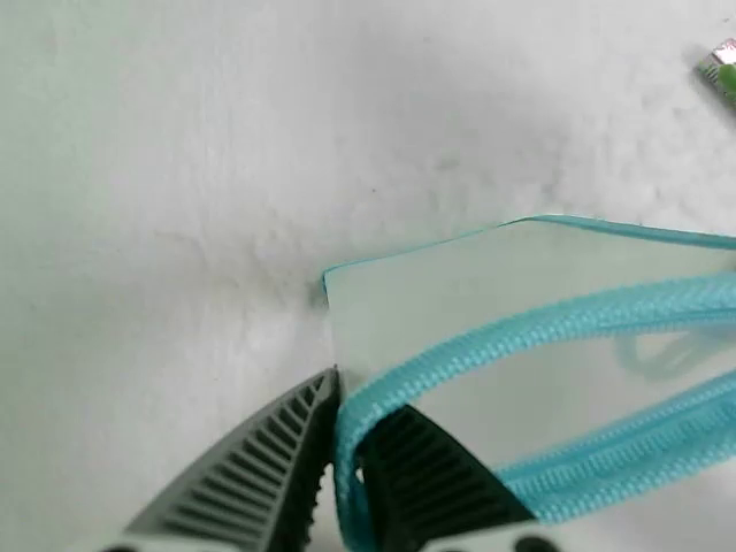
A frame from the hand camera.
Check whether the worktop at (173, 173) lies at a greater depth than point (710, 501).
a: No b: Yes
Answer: b
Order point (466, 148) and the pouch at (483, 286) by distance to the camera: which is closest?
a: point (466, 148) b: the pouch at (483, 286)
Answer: b
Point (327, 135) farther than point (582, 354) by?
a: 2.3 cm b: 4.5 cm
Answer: b
